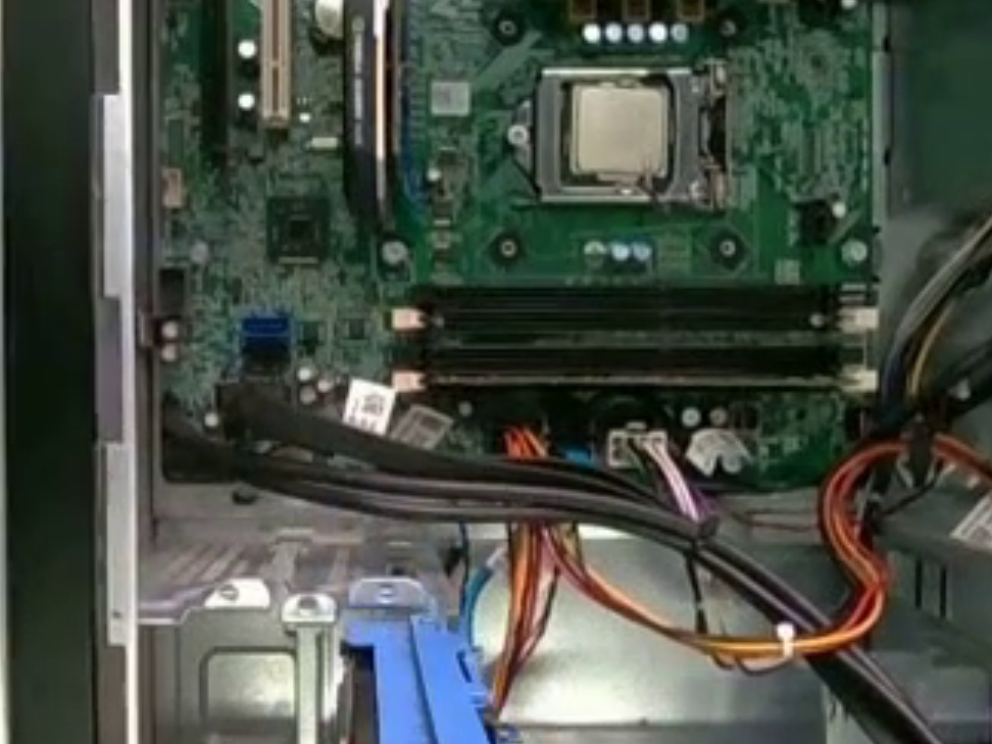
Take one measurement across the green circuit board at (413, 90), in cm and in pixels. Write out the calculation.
True size: about 24.3 cm
Edges: (156, 94), (873, 84)
Apparent size = sqrt((873 - 156)^2 + (94 - 84)^2) = 717 px
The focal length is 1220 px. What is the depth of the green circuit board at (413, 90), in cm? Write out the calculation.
Distance from the camera = focal length * true size / apparent size = 1220 * 24.3 / 717 = 41.3 cm
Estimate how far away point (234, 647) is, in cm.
42.9
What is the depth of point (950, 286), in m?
0.396
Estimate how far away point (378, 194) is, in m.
0.345
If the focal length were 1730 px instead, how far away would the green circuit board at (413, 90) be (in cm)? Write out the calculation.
Distance from the camera = focal length * true size / apparent size = 1730 * 24.3 / 717 = 58.6 cm
